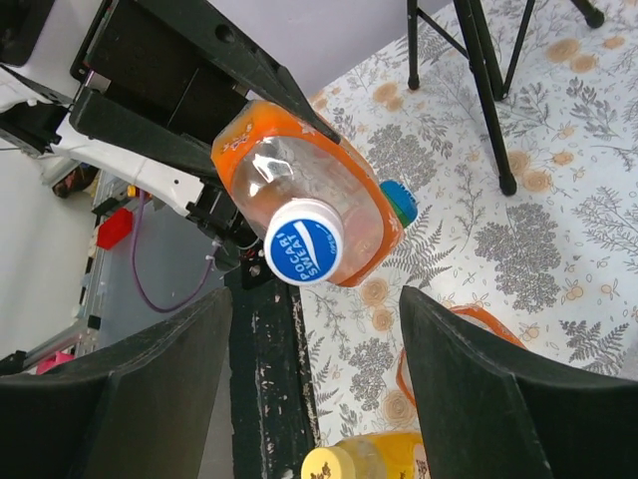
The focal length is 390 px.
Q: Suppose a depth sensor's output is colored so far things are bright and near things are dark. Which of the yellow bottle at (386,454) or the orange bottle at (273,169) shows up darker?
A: the orange bottle
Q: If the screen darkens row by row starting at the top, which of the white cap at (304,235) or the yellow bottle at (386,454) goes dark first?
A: the white cap
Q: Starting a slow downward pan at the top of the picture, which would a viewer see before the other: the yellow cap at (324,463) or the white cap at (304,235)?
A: the white cap
